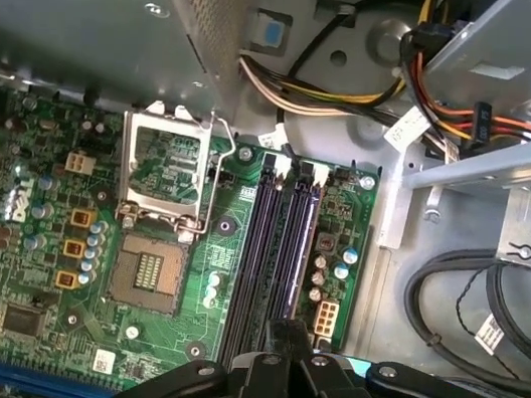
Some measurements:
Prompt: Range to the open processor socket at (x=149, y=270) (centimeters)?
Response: approx. 23.1 centimeters

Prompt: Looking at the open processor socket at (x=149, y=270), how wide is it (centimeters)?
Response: approx. 4.1 centimeters

